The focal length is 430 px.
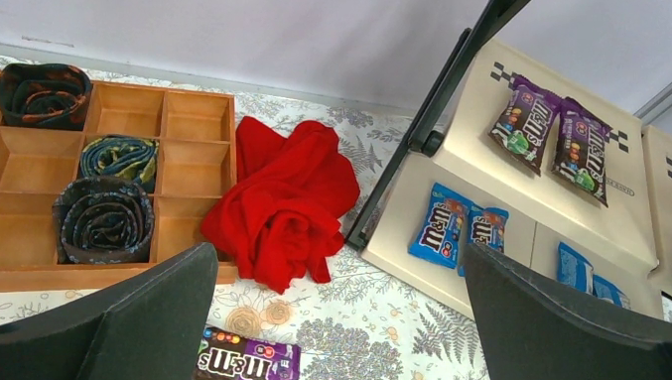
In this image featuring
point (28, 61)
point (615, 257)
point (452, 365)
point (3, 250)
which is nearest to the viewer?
point (615, 257)

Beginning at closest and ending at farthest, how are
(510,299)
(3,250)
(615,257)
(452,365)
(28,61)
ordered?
(510,299) < (615,257) < (3,250) < (452,365) < (28,61)

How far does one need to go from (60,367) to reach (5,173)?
1.773ft

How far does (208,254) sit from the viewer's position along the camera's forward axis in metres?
0.140

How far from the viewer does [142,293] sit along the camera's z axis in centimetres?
9.6

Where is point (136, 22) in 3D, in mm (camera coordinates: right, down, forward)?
(-278, -234, 602)

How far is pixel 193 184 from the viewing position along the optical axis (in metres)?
0.555

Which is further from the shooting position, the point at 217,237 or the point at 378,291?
the point at 378,291

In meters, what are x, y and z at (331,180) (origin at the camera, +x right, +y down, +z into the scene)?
(-0.006, -0.013, 0.585)

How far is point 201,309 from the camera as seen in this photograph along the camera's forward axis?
132 mm

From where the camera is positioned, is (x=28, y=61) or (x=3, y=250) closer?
(x=3, y=250)

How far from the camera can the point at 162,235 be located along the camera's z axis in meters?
0.501

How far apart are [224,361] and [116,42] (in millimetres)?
480

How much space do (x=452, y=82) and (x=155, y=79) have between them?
1.547ft

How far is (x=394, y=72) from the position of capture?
2.330 ft

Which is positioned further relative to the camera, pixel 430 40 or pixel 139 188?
pixel 430 40

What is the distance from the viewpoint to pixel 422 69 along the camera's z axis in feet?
2.327

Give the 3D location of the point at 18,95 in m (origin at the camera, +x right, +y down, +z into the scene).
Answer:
(-0.365, -0.108, 0.497)

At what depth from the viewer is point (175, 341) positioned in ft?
0.366

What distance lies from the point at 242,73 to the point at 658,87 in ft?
2.582

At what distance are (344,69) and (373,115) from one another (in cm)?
9.3

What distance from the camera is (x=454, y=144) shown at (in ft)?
1.291

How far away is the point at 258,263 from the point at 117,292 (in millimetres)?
354
